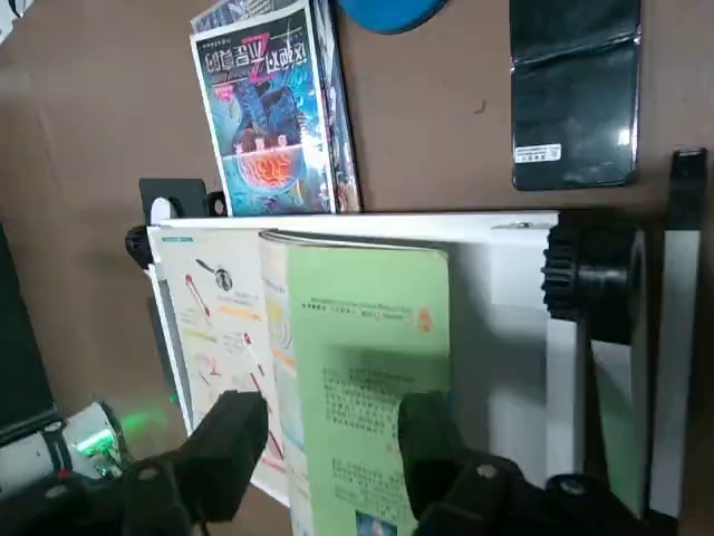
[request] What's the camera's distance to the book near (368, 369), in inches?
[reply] ~8.4 in.
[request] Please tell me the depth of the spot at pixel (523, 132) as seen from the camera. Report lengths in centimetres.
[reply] ~29.1 cm.
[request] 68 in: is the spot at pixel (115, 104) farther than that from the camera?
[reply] No.
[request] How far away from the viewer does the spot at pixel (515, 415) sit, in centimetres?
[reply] ~21.9 cm.
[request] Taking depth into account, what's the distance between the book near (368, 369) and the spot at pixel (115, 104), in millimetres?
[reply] ~722 mm.
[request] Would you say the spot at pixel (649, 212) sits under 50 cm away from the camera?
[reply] Yes.
